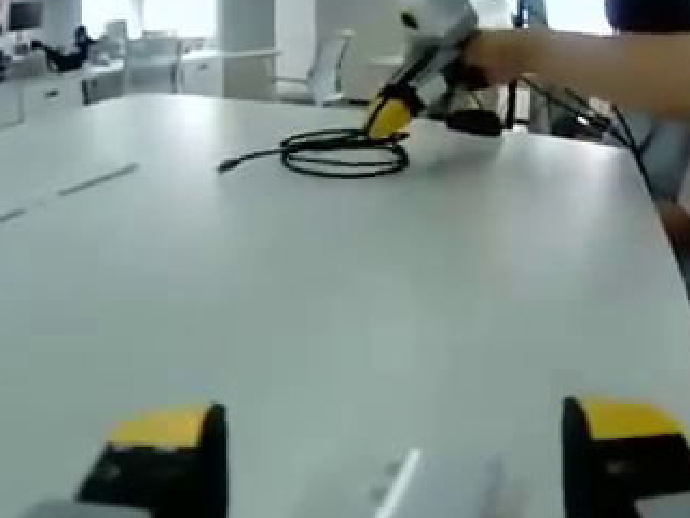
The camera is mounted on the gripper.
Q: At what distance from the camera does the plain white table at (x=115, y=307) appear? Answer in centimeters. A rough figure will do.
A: 26 cm
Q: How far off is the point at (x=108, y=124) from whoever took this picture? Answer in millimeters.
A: 763 mm
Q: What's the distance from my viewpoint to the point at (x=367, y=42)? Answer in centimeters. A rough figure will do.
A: 445 cm
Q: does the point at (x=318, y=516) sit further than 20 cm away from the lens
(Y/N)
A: N
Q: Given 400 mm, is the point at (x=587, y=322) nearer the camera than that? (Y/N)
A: Y
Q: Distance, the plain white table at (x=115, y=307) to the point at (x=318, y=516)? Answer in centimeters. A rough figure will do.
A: 18 cm
